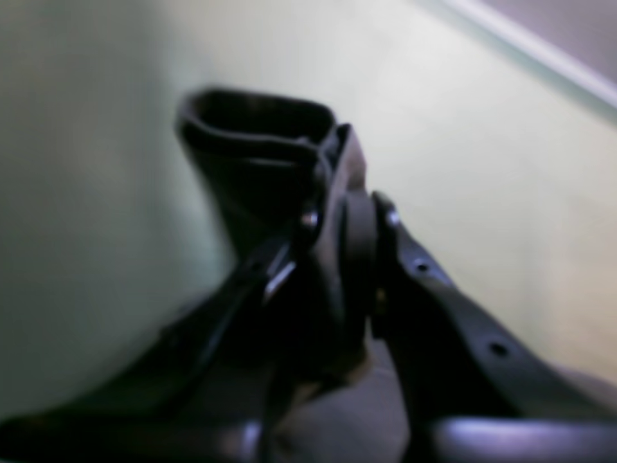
Camera-to-surface at column 279, row 78 range (millimeters)? Use a full sentence.
Answer:
The z-distance from the camera to the surface at column 279, row 78 is 351 mm.
quick q: the table located at column 564, row 193 under 600 mm from the cam?
Answer:
Yes
Distance of the table located at column 564, row 193 relative to the surface at column 553, row 45 (millimeters)? Use a full sentence.
Answer:
The surface at column 553, row 45 and the table located at column 564, row 193 sit about 343 mm from each other.
Give the depth of the surface at column 65, row 112 relative to the camera. Measure in millimeters. Use a full sentence.
Answer:
The surface at column 65, row 112 is at a depth of 270 mm.
What's nearer the camera in this picture, the surface at column 494, row 305 or the surface at column 451, row 62? Use a full sentence.
Answer:
When the surface at column 494, row 305 and the surface at column 451, row 62 are compared by distance to the camera, the closer is the surface at column 494, row 305.
nearer the camera? the surface at column 572, row 121 or the surface at column 553, row 45
Use a full sentence.
Answer:
Comparing the surface at column 572, row 121 and the surface at column 553, row 45, the smaller distance from the camera belongs to the surface at column 572, row 121.
